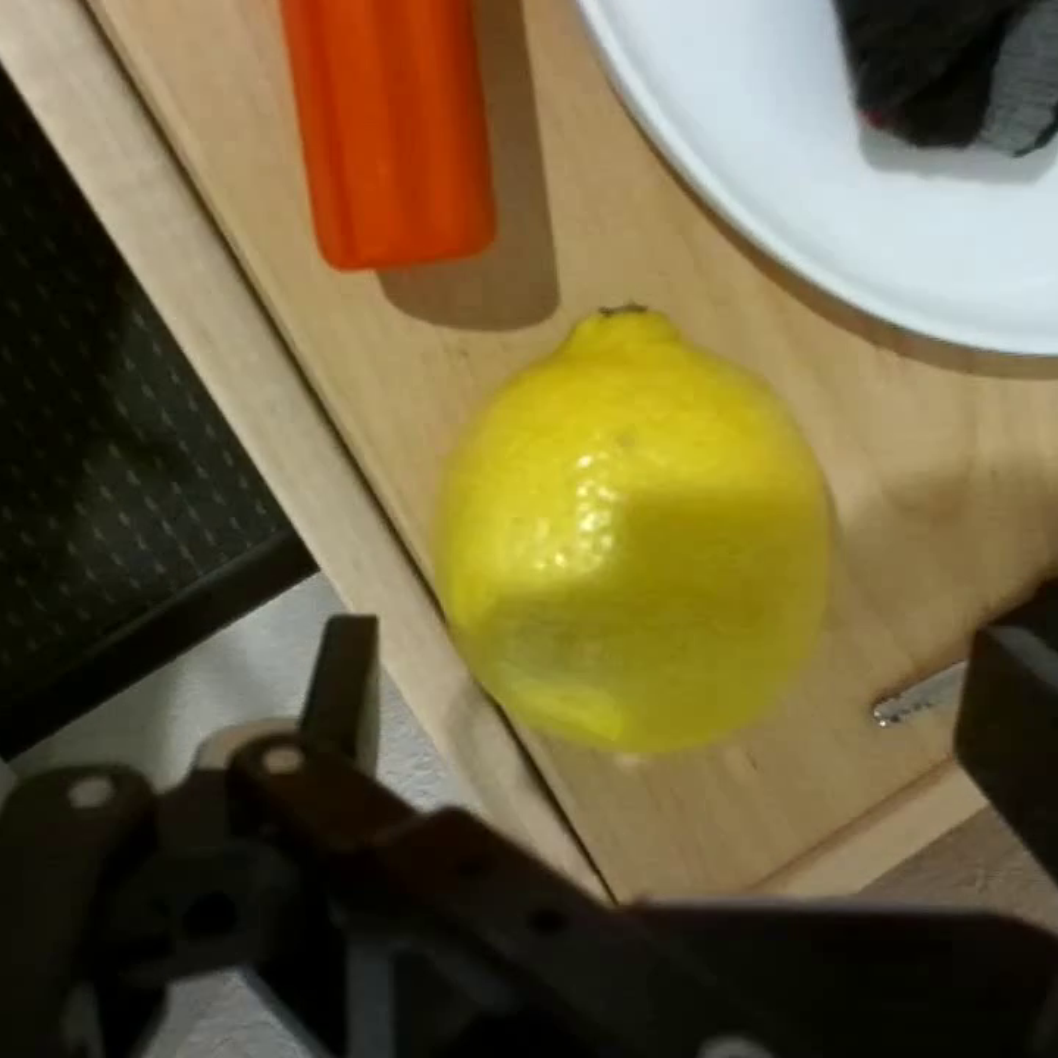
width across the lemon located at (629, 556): 0.067 m.
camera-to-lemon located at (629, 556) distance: 0.162 m.
